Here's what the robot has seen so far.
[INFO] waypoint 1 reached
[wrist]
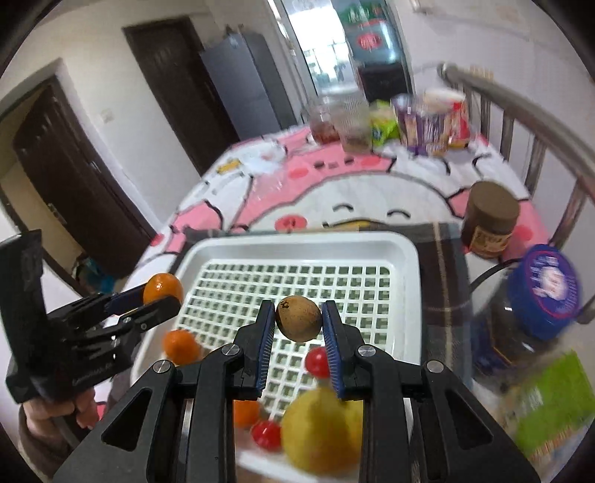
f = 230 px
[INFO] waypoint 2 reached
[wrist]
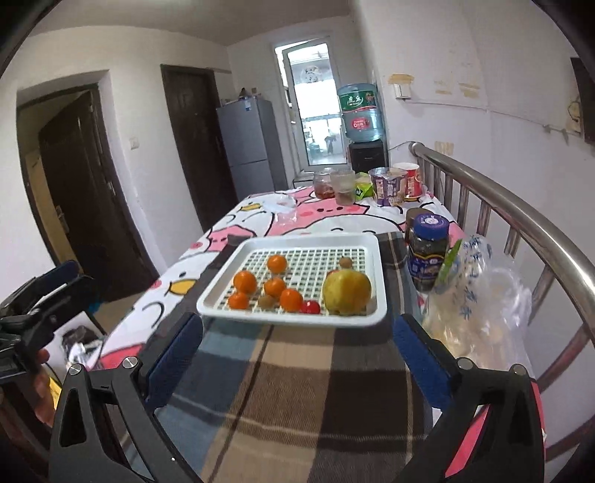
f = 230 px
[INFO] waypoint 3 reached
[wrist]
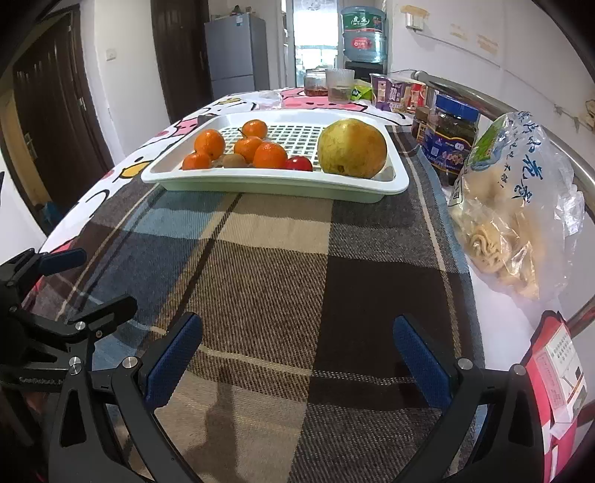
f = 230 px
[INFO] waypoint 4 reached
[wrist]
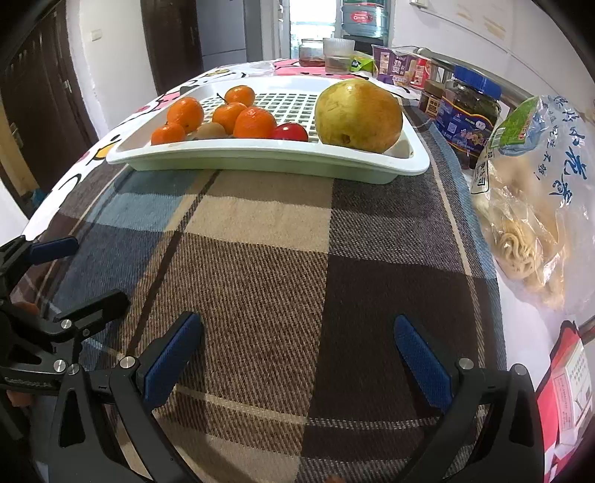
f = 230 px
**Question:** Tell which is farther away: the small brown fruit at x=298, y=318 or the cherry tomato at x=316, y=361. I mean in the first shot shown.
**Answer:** The cherry tomato.

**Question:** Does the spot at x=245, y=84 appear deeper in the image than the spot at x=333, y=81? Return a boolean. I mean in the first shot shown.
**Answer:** False

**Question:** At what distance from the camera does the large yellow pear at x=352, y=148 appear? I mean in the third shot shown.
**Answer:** 7.3 in.

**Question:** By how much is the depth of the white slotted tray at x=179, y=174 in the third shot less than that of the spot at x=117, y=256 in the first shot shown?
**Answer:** 57.4 in.

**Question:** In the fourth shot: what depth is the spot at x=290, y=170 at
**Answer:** 6.9 in.

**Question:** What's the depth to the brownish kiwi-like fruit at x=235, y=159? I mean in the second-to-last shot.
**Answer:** 9.4 in.

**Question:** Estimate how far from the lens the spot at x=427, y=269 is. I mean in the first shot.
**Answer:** 8.9 in.

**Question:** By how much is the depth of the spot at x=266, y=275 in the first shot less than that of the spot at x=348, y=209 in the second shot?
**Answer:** 16.6 in.

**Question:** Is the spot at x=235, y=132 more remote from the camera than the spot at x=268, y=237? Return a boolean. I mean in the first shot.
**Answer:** True

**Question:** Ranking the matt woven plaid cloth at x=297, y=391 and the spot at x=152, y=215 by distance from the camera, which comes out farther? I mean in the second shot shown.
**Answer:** The spot at x=152, y=215.

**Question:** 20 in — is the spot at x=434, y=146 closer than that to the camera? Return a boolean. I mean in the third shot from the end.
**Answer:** False

